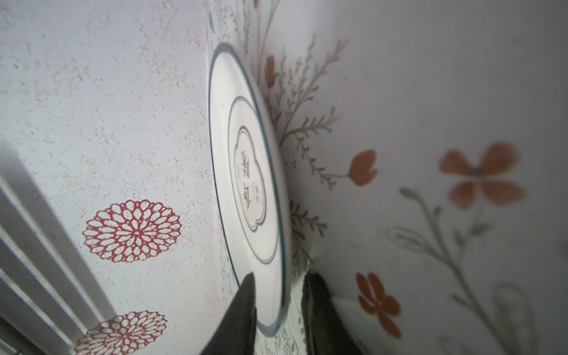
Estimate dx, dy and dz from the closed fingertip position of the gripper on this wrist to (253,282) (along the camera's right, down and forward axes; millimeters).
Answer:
(-11, -6, -9)

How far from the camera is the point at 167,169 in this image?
38.7 cm

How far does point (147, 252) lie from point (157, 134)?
284 millimetres

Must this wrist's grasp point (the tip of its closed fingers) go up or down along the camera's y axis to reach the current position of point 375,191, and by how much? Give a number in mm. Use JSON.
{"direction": "up", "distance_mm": 45}

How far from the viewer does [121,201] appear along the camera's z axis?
379 millimetres

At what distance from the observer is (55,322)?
1.456 feet

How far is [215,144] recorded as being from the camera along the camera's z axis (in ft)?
0.70

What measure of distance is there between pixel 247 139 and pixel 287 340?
13.7 cm

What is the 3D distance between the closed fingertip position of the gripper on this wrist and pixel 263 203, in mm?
47

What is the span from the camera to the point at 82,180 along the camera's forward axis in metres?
0.33

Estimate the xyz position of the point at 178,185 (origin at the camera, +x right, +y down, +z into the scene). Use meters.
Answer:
(-0.217, 0.025, 0.413)

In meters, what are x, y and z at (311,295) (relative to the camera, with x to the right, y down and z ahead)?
(0.011, 0.045, 0.077)

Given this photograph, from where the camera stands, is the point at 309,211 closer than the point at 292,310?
Yes

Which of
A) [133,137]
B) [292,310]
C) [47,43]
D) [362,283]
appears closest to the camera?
[362,283]

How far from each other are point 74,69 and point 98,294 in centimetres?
46.7

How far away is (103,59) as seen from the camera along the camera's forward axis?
272mm

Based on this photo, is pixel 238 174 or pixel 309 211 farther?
pixel 238 174

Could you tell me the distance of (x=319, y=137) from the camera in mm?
77

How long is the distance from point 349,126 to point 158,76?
0.35 m

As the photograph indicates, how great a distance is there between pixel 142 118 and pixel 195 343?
2.751ft

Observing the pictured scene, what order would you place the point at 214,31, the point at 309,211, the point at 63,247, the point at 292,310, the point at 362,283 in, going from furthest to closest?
the point at 63,247, the point at 214,31, the point at 292,310, the point at 309,211, the point at 362,283

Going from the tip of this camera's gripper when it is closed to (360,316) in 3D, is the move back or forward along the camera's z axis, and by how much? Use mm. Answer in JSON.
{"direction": "back", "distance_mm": 24}

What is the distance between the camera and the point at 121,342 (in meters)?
0.58

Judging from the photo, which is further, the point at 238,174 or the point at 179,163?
the point at 179,163

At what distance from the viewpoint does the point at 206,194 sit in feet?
1.49

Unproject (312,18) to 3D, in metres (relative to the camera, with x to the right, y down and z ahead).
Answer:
(0.011, -0.051, 0.071)

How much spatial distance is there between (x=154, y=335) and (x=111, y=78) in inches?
28.47
